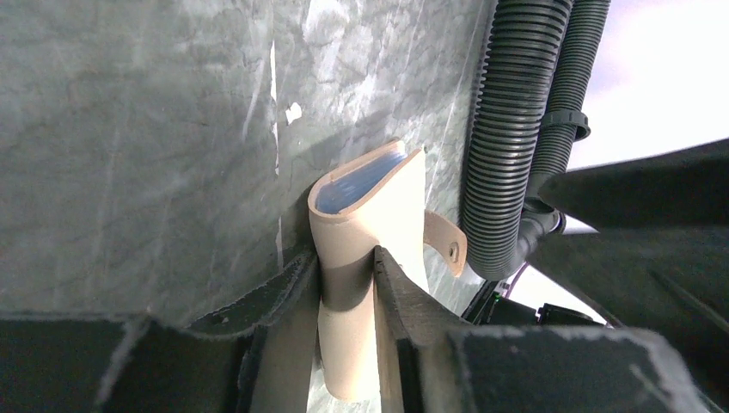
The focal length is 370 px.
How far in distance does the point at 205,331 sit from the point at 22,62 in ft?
0.195

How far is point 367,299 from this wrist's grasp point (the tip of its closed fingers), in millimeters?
21

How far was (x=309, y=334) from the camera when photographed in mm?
113

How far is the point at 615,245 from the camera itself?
112 millimetres

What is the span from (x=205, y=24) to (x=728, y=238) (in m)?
0.150

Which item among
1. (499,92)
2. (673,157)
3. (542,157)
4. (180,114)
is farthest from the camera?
(542,157)

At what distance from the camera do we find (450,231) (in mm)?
187

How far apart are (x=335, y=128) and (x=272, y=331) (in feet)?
0.313

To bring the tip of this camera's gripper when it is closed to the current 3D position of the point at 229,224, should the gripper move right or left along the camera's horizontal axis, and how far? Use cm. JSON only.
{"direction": "left", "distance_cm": 3.6}

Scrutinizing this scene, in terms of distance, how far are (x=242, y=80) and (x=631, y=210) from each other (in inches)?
6.09

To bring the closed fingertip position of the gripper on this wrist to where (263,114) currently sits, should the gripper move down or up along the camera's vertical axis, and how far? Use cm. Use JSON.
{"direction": "up", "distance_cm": 4.7}

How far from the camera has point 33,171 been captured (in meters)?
0.072

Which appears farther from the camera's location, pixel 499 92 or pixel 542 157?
pixel 542 157

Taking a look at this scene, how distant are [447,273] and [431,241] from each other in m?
0.149

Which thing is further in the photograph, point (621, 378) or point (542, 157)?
point (542, 157)

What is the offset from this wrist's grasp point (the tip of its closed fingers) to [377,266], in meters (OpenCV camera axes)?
(0.011, 0.001, -0.029)

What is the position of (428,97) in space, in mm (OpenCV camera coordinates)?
(37, -63, 210)

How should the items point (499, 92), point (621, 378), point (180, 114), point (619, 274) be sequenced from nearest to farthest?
point (621, 378) → point (180, 114) → point (619, 274) → point (499, 92)

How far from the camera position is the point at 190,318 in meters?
0.112

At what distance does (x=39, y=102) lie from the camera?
7.0 cm

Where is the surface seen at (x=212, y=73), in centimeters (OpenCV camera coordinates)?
(-4.0, -3.6, 9.8)

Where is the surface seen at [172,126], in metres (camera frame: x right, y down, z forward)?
(-0.048, -0.021, 0.093)

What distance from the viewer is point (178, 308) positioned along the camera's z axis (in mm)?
108

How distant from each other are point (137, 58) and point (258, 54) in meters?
0.035

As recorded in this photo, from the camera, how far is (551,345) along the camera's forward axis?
3.3cm

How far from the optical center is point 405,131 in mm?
197

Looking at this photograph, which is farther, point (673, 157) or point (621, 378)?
point (673, 157)
